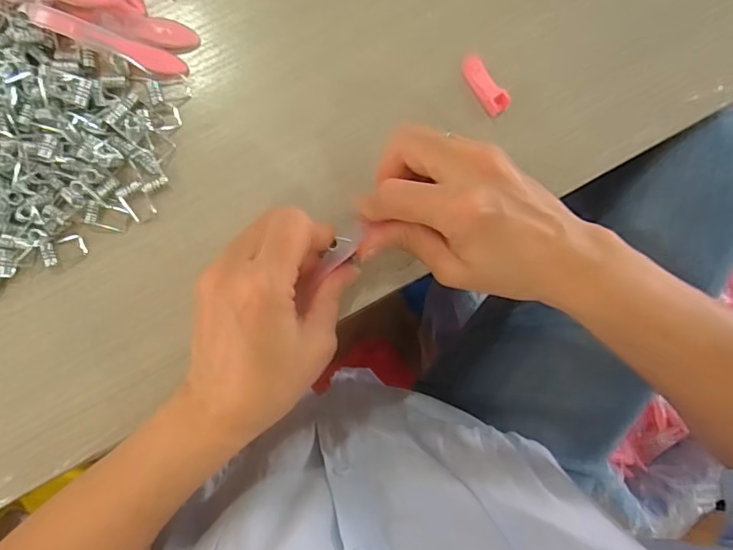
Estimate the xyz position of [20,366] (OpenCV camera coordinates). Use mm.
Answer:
(-197, 52, 272)

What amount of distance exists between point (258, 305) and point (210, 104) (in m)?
0.141

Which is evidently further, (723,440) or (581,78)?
(581,78)

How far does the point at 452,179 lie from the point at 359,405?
22.9cm

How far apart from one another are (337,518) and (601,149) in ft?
0.895

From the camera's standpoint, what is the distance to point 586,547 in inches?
8.12

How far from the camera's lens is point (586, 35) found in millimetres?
331

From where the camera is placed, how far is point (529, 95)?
0.324m

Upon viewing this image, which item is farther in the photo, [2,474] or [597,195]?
[597,195]

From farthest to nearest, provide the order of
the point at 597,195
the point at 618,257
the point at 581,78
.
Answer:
the point at 597,195, the point at 581,78, the point at 618,257

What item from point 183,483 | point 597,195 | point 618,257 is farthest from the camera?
point 597,195

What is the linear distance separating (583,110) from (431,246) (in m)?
0.149

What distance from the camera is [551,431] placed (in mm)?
390

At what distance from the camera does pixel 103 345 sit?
0.908 feet

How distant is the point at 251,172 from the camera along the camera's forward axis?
0.978 feet

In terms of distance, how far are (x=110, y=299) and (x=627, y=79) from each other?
0.343 meters

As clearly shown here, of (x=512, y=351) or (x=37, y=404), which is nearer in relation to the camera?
(x=37, y=404)

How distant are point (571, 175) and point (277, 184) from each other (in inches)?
7.18

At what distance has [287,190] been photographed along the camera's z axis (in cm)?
30.0

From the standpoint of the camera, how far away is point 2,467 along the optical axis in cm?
26.6

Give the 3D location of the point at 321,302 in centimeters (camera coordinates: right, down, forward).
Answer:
(-2.5, 1.5, 26.4)

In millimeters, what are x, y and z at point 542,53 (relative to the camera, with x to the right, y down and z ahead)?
(106, -133, 326)

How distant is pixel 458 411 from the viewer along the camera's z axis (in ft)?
1.379
